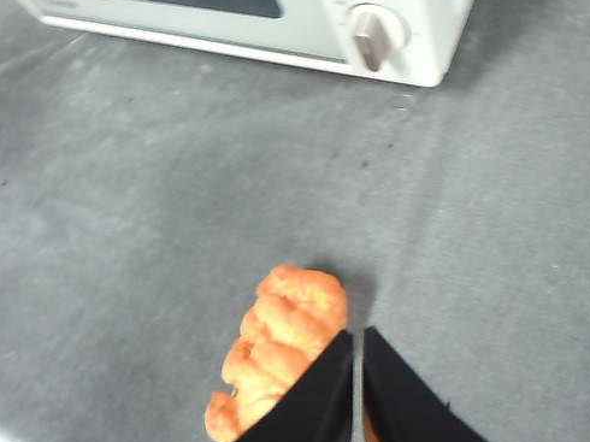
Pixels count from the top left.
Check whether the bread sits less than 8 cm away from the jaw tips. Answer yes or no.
No
